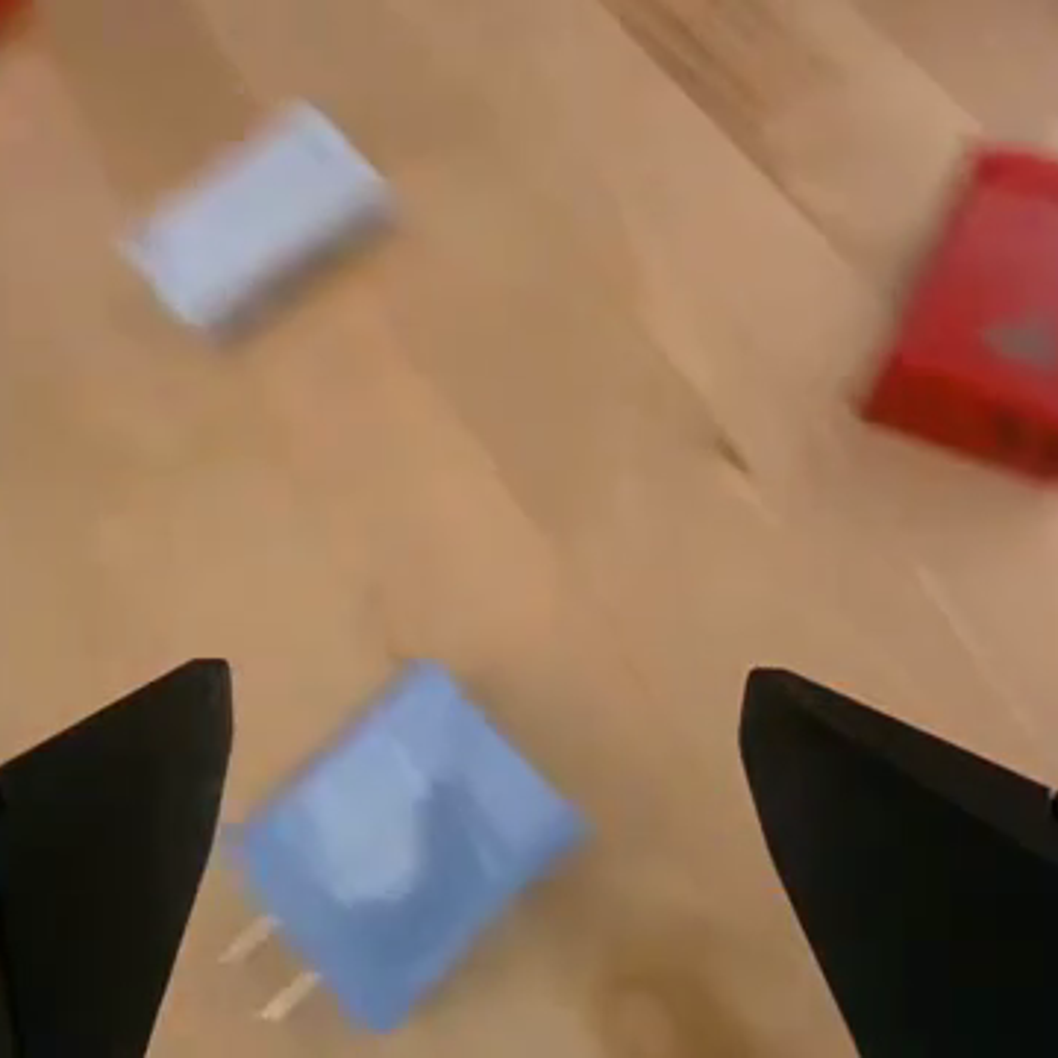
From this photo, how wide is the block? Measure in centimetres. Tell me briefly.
The true width of the block is 5.6 cm.

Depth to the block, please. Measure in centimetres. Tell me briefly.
The range from the camera to the block is 17.8 cm.

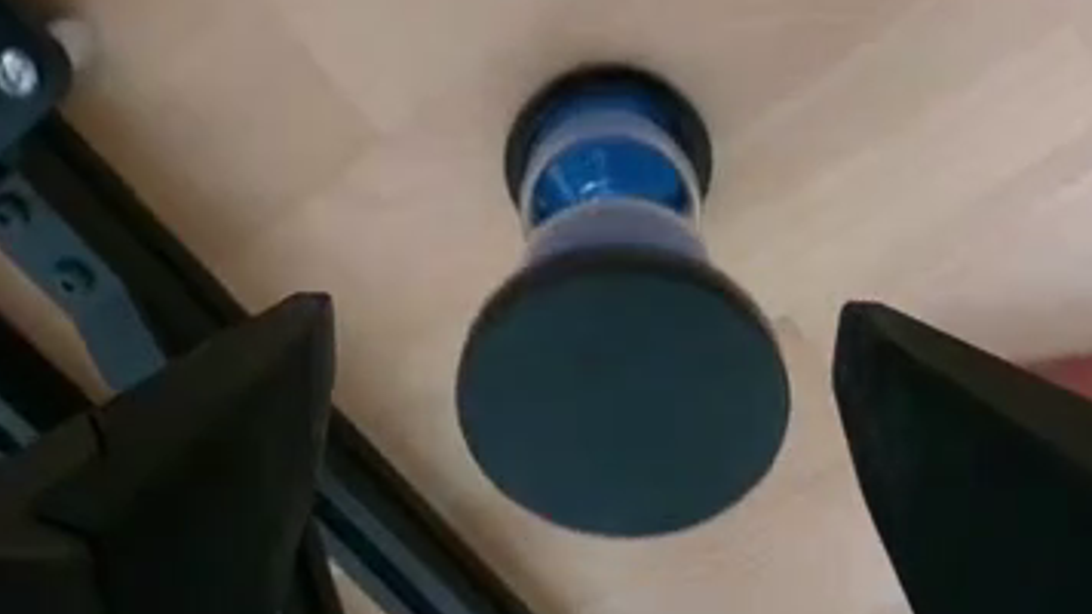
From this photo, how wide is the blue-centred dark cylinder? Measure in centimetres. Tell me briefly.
The true width of the blue-centred dark cylinder is 3.5 cm.

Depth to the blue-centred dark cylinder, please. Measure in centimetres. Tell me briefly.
The range from the camera to the blue-centred dark cylinder is 12.9 cm.

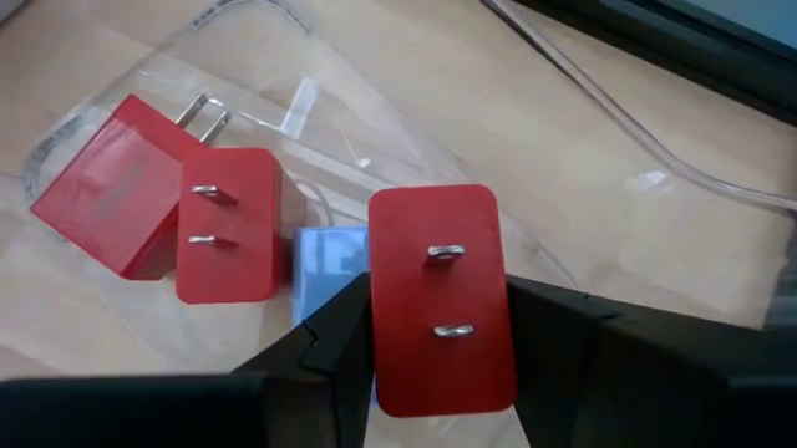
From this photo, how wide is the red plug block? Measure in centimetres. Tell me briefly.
The true width of the red plug block is 2.8 cm.

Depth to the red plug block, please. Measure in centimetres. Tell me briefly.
The range from the camera to the red plug block is 8.2 cm.

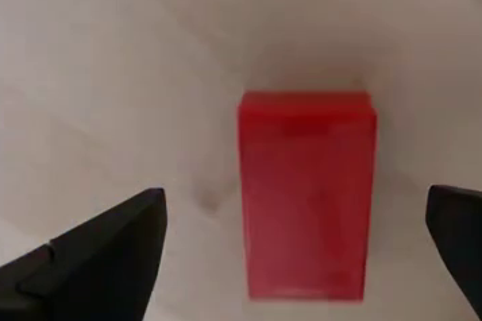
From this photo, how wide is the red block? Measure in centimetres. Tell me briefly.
The true width of the red block is 3.4 cm.

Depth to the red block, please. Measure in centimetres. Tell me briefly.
The range from the camera to the red block is 11.6 cm.

